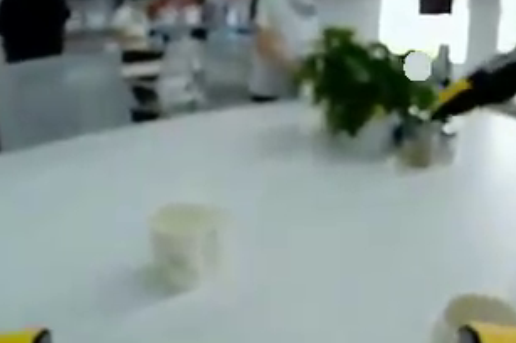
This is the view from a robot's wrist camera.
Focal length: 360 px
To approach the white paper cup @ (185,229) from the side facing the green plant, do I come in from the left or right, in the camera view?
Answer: right
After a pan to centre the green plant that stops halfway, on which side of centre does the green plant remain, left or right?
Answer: right
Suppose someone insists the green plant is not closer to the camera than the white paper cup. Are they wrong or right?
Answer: right
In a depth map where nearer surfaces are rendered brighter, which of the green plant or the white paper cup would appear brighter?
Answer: the white paper cup
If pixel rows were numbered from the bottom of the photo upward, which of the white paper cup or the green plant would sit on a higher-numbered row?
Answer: the green plant
